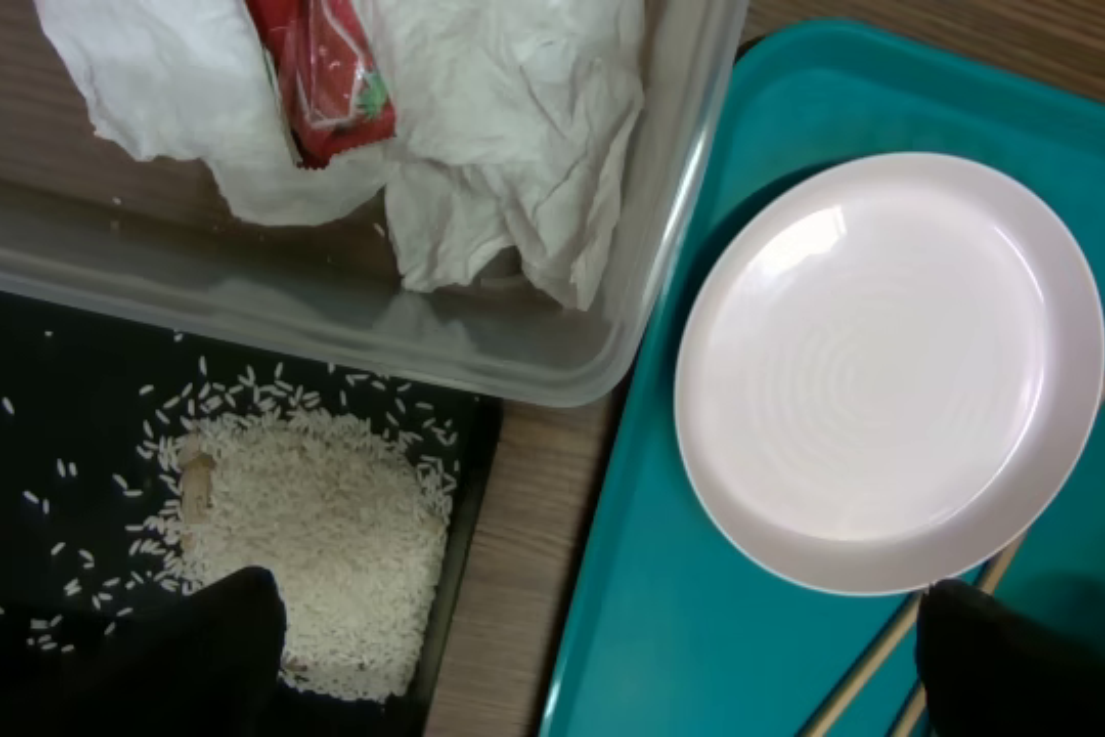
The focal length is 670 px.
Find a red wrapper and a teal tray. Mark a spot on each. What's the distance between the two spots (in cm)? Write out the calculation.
Red wrapper: at (340, 113), depth ≈ 21.9 cm
Teal tray: at (709, 652), depth ≈ 31.3 cm
Gap across the image ≈ 25.7 cm
Depth gap = 31.3 - 21.9 = 9.4 cm
Distance = √(gap across the image² + depth gap²) = √(25.7² + 9.4²) = 27.4 cm
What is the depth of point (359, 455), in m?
0.28
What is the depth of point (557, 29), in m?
0.24
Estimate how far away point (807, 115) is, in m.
0.27
